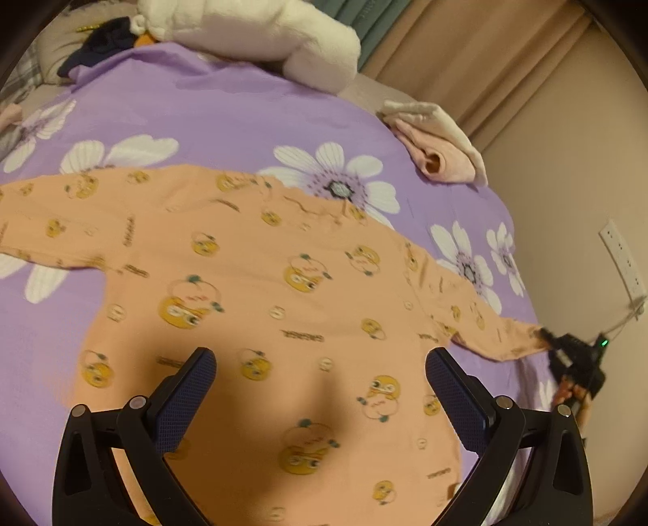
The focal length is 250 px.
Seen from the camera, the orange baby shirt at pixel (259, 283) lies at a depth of 21 cm.
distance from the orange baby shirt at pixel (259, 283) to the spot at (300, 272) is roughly 5 cm
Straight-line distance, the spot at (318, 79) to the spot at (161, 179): 35 cm.
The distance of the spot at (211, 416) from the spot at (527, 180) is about 151 cm.
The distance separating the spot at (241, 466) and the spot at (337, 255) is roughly 23 cm.
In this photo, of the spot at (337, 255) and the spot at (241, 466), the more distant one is the spot at (337, 255).
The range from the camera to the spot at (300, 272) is 24 cm.
